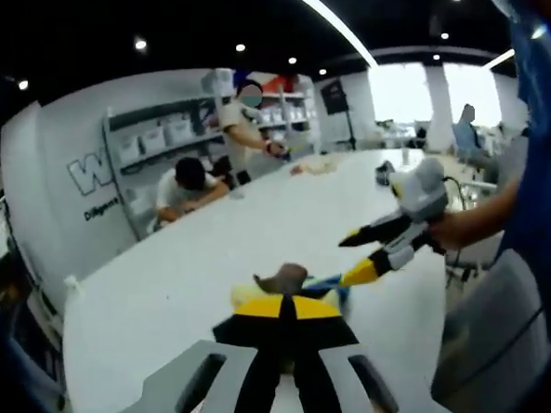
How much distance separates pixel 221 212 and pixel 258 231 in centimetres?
37.7

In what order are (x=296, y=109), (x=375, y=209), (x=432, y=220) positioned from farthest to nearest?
1. (x=296, y=109)
2. (x=375, y=209)
3. (x=432, y=220)

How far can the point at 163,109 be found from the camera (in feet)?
6.764

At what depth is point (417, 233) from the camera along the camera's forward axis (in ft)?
0.674

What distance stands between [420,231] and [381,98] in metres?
5.694

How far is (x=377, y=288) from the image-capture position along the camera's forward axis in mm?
336

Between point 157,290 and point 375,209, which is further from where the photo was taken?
point 375,209

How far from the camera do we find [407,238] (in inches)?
8.41

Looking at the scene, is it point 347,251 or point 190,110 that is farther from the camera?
point 190,110

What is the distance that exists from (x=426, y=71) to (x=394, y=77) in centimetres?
97.6

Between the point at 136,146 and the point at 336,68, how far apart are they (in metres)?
5.624

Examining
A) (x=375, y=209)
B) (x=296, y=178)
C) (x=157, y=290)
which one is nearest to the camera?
(x=157, y=290)

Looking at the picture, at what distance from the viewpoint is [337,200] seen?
80.6 cm

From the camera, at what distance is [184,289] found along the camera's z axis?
47.0 cm

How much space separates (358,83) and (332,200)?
5494mm

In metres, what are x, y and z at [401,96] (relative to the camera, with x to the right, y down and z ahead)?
(3.284, -2.938, 3.840)

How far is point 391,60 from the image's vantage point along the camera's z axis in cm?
353.6

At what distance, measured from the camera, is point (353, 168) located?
4.052 feet

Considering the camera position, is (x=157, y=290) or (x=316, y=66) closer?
(x=157, y=290)

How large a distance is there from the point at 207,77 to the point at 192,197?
2.401 m

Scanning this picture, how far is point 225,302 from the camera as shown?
0.404 meters

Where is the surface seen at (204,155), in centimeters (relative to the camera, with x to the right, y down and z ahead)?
(-116.1, -83.7, 302.9)

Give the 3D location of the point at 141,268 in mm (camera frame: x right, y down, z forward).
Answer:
(-526, 237, 615)
